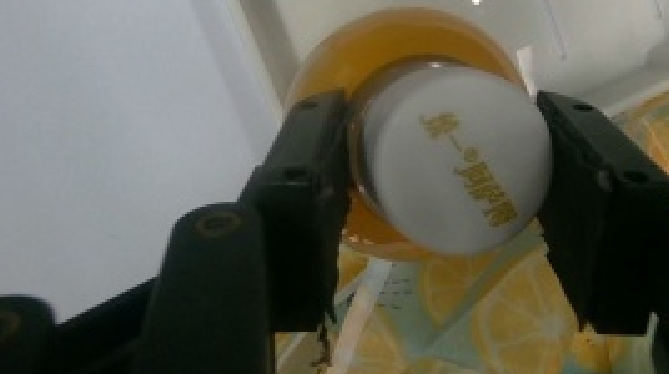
Rotate the picture 90 degrees clockwise: which edge, top or bottom, is the white cap seen at (x=455, y=133) now closer to?
Answer: Bottom.
If this photo were cropped to just its left half, would most of the white cap seen at (x=455, y=133) survive the crop?
Answer: No.
